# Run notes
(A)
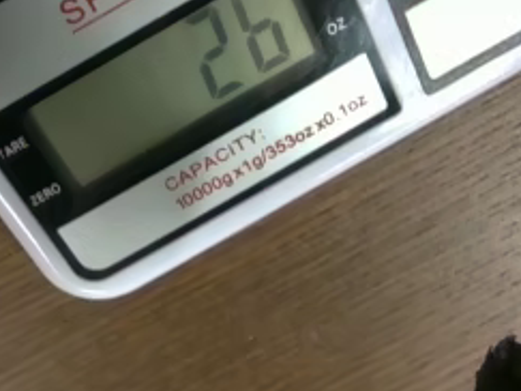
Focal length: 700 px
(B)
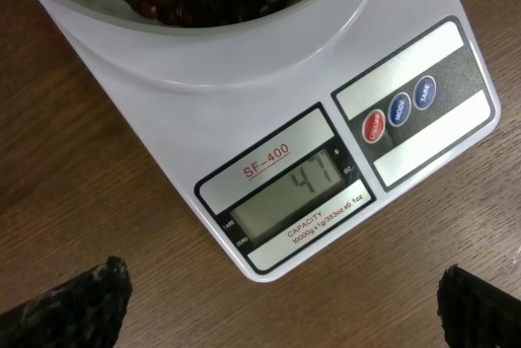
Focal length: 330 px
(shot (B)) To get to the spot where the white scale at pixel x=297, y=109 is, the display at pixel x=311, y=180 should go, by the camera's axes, 1 cm left, 3 cm up and 1 cm back.
